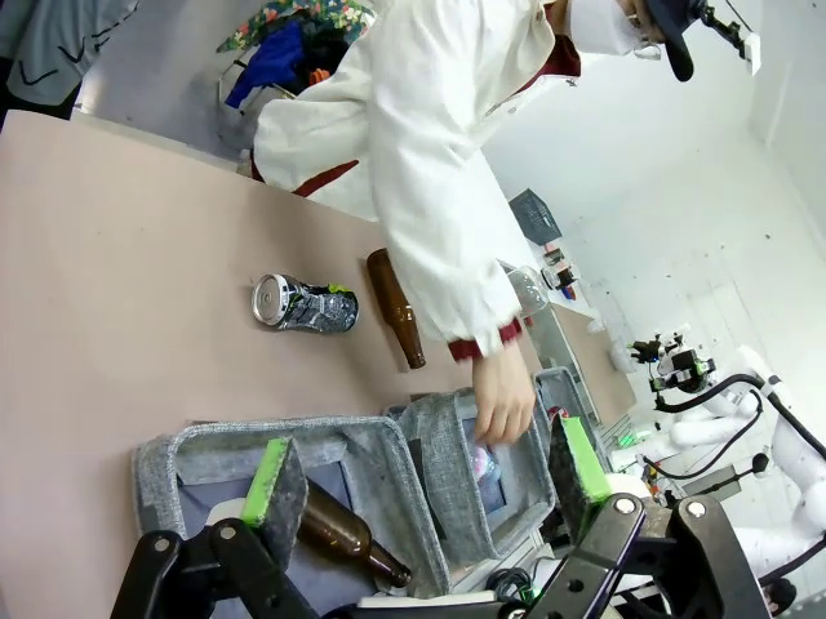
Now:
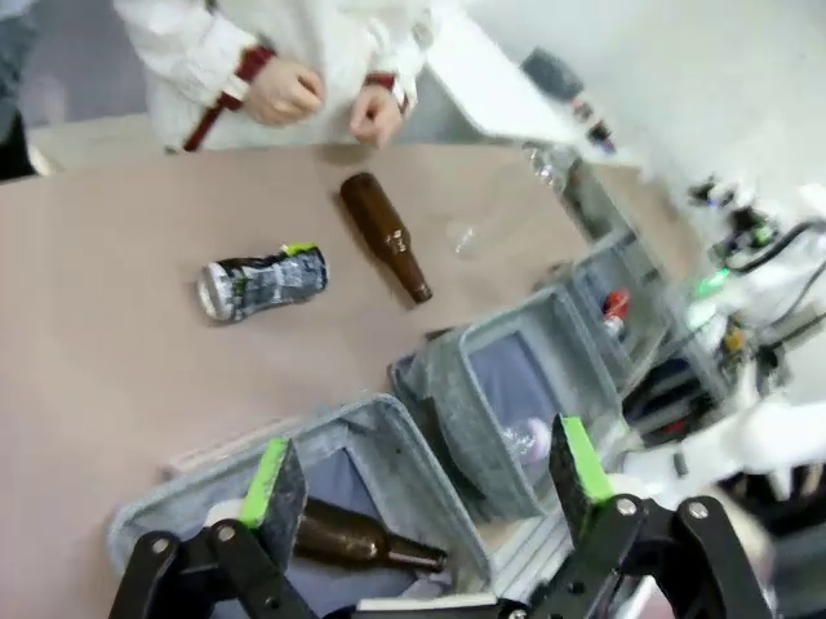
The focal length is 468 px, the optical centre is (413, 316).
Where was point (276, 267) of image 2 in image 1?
[321, 297]
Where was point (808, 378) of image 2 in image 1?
hidden
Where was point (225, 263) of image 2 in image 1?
[287, 278]
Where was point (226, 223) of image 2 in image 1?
[279, 250]
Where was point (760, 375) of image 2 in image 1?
hidden
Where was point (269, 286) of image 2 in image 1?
[312, 310]
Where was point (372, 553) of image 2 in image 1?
[356, 550]
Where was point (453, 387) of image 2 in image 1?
[441, 432]
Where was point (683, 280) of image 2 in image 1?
[613, 426]
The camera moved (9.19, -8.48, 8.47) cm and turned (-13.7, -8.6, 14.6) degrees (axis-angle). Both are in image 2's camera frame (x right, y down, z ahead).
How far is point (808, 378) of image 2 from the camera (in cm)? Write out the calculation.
Match in image 1: hidden, so can't triangulate
Depth: about 224.6 cm
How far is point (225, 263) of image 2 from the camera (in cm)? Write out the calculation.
Match in image 1: (287, 278)
Lens distortion: too large to triangulate
Depth: about 41.9 cm
